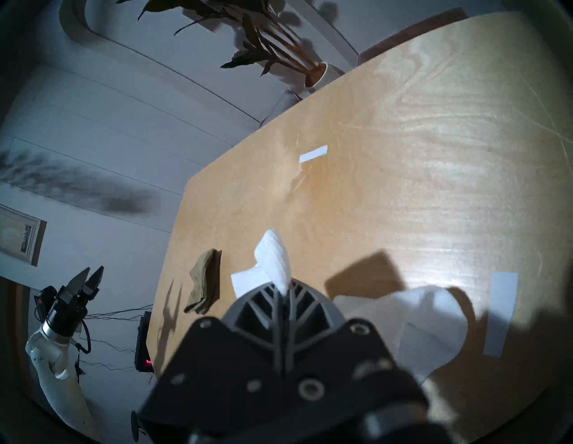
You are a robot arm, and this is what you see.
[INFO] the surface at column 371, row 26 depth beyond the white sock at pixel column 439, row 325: 109.7 cm.
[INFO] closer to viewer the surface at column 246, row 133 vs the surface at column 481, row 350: The surface at column 481, row 350.
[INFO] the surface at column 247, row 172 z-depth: 38.1 cm.
